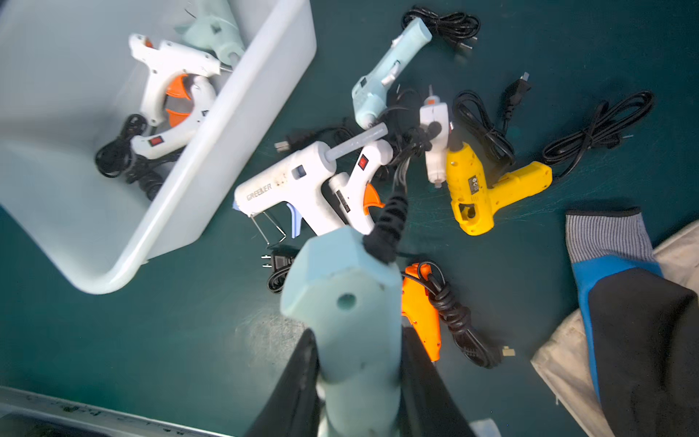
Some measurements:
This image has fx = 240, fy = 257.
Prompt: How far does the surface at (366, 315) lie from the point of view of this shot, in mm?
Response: Approx. 69 millimetres.

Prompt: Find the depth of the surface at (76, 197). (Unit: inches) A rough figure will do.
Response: Approx. 12 inches.

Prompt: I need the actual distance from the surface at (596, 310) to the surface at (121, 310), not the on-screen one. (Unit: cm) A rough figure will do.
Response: Approx. 63 centimetres.

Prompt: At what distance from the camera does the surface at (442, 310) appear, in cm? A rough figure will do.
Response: Approx. 28 centimetres.

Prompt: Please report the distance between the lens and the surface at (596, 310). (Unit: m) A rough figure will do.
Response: Approx. 0.26 metres.

